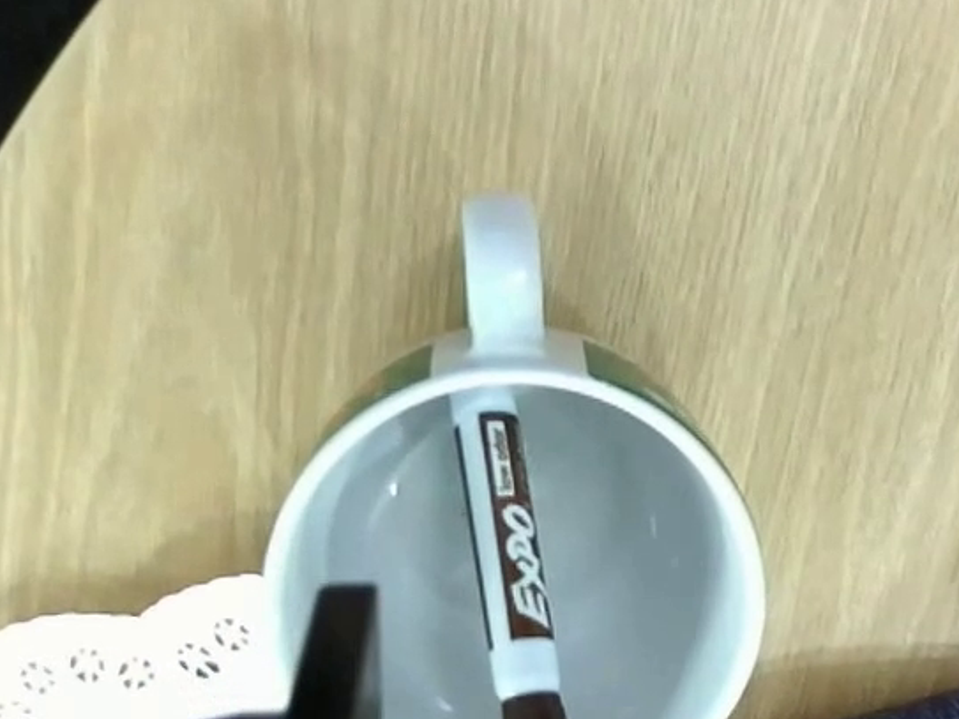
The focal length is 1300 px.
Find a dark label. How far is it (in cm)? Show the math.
Position in the image: (497, 424)
Edges: (499, 413), (531, 639)
Apparent span = sqrt((531 - 499)^2 + (639 - 413)^2) = 228 px
Actual span ≈ 6.3 cm
Distance from the camera = focal length * actual span / apparent span = 1300 * 6.3 / 228 = 35.9 cm
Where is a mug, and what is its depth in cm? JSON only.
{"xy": [647, 522], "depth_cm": 37.0}
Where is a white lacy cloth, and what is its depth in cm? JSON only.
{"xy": [73, 693], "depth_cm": 41.9}
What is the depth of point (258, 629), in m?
0.408
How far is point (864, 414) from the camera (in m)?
0.384
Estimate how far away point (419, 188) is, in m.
0.362
